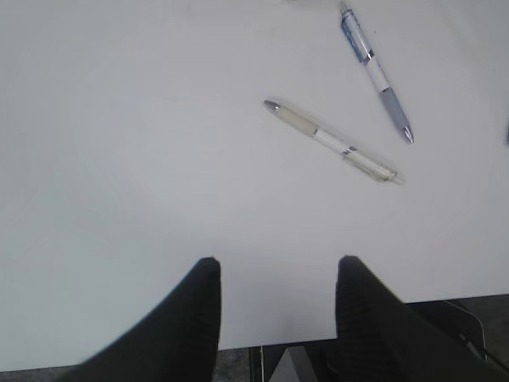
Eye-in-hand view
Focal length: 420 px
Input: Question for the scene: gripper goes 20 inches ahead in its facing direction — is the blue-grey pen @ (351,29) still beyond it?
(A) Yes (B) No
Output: (B) No
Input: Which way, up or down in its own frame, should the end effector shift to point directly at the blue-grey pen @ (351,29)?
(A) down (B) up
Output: (B) up
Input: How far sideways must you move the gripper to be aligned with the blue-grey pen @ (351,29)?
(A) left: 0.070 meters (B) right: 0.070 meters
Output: (B) right: 0.070 meters
